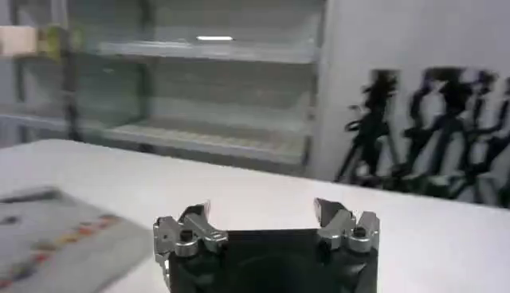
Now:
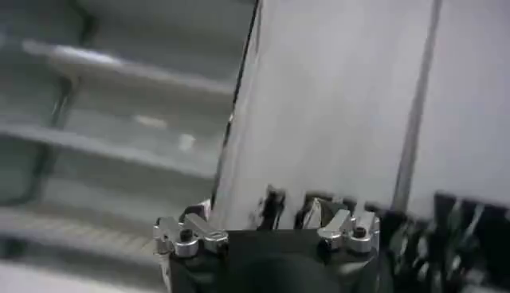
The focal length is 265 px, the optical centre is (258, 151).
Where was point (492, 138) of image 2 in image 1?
out of view
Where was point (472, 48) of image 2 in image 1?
out of view
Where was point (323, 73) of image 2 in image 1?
out of view
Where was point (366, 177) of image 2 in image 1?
hidden
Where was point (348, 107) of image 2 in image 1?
out of view
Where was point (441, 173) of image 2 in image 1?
out of view
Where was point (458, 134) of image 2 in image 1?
out of view
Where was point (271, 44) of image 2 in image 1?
out of view
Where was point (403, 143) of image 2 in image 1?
out of view
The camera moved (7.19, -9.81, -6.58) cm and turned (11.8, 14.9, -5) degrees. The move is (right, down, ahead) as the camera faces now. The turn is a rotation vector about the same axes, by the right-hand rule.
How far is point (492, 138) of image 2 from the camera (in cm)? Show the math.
Match in image 1: out of view, so can't triangulate
Depth: about 158.6 cm
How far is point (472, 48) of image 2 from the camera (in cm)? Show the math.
Match in image 1: out of view, so can't triangulate
Depth: about 154.9 cm
